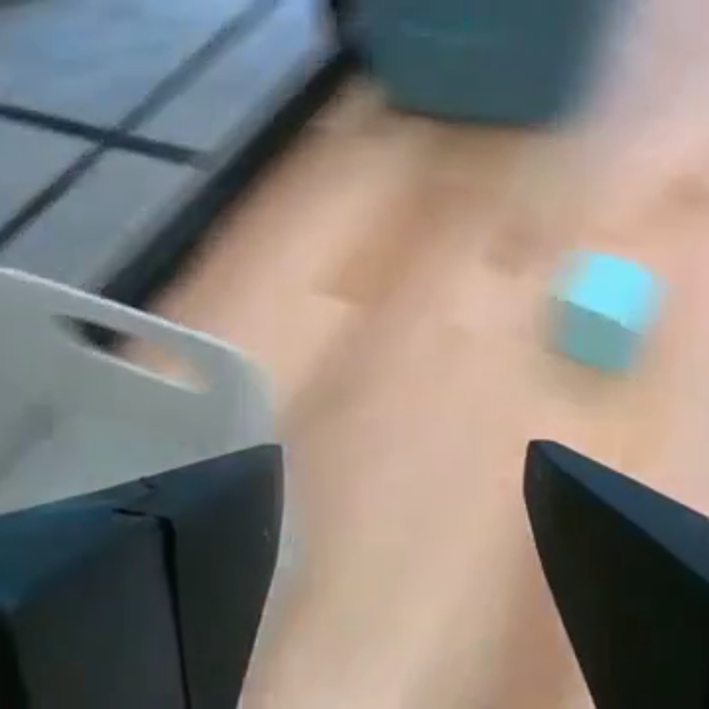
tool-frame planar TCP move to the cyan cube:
Right: 8.9 cm and up: 0.0 cm.
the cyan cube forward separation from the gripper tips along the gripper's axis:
13.6 cm.
